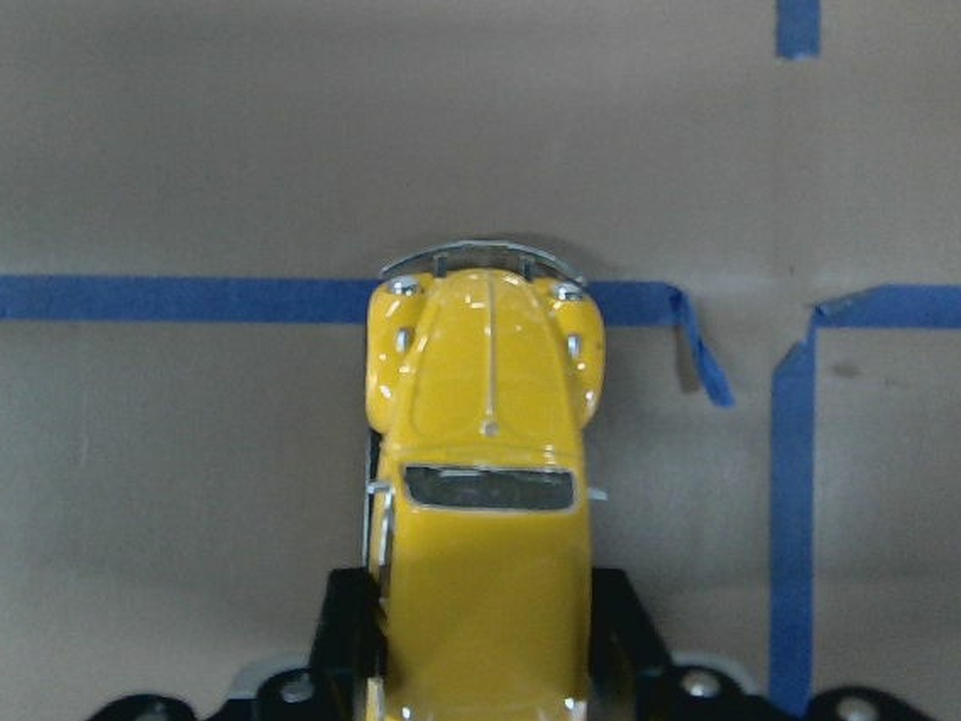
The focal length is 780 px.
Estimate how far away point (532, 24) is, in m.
0.18
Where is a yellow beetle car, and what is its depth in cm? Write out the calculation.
Position in the image: (484, 329)
Edges: (367, 484), (587, 488)
Size in pixels = √((587 − 367)² + (488 − 484)²) = 220 px
Actual size ≈ 4.0 cm
Distance from the camera = focal length × actual size / size in pixels = 780 × 4.0 / 220 = 14.2 cm
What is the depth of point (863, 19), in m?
0.18
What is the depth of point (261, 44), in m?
0.18
